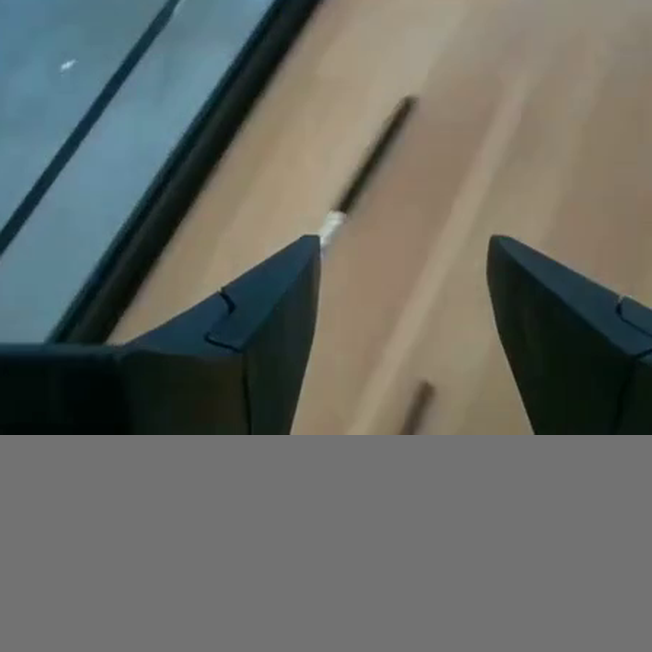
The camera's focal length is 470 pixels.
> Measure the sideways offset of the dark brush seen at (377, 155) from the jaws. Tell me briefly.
0.2 cm left, roughly.
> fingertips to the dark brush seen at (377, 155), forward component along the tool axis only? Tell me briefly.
16.1 cm more.
